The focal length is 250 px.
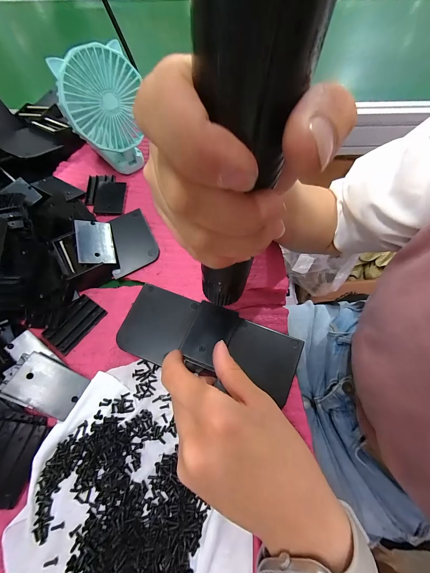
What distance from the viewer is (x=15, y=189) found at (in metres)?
0.300

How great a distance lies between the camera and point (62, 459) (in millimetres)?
192

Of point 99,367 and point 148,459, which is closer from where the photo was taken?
point 148,459

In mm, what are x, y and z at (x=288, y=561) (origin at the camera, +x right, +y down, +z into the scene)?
(39, 145, 129)

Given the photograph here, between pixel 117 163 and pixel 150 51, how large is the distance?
0.965 metres

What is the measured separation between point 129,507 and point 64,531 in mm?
46

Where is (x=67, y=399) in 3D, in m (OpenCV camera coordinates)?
(-0.127, 0.097, 0.210)

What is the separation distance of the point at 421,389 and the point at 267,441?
0.164 m

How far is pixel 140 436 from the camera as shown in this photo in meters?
0.203

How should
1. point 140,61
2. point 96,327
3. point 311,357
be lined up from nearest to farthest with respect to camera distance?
point 96,327 < point 311,357 < point 140,61

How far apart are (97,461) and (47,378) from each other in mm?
80

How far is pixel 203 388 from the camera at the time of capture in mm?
151

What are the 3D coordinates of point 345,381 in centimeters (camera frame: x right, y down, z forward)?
(18.8, 13.7, 35.3)

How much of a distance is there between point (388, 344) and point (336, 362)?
152 millimetres

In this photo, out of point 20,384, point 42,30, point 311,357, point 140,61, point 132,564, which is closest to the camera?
point 132,564

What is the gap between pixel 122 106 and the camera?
29.4 cm

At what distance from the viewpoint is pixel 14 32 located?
2.834 ft

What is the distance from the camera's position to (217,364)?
0.191m

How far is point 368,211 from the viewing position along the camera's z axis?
0.249 meters

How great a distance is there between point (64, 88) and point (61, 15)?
87.2 centimetres

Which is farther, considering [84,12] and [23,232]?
[84,12]

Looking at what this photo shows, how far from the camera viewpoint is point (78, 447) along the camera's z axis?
196 mm
